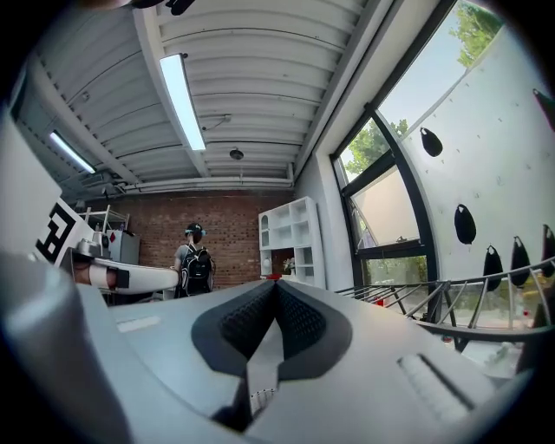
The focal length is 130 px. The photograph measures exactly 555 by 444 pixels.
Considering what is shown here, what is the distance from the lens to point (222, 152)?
2176 millimetres

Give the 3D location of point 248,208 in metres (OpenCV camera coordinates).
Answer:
(-0.567, -0.160, 2.744)

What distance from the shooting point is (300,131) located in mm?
1859

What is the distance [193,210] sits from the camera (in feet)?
8.405

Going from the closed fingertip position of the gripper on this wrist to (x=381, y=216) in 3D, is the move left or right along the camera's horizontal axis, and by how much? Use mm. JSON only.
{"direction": "right", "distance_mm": 1159}

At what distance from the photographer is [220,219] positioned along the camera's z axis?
8.492ft

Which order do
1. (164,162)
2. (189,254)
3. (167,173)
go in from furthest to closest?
(167,173) → (164,162) → (189,254)

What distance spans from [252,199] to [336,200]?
1745 mm

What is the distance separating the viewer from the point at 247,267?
2391 millimetres

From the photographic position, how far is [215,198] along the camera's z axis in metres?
2.707

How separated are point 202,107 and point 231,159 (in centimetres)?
115.0

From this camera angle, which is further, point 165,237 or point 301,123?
point 165,237

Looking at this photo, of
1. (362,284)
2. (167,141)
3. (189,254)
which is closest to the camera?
(189,254)

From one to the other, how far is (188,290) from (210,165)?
91.99 inches

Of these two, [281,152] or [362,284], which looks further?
[281,152]

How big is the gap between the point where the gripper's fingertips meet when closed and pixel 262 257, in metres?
2.241

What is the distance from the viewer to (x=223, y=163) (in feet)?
8.141

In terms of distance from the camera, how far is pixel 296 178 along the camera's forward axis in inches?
110.51

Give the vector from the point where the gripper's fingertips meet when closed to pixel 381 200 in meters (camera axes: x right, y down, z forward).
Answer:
(1.157, -0.219, 1.090)

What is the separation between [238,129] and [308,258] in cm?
222.0

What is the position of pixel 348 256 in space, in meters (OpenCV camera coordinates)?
(0.917, 0.506, 1.490)

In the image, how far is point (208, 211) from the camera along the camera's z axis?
102.51 inches

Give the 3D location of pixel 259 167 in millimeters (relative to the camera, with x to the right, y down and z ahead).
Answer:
(-334, -1043, 2731)

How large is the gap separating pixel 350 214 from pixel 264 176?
2103mm

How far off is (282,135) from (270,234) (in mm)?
1636

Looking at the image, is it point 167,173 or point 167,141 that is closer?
point 167,141

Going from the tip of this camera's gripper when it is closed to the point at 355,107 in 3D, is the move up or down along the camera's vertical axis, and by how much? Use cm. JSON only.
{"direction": "up", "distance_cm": 131.0}
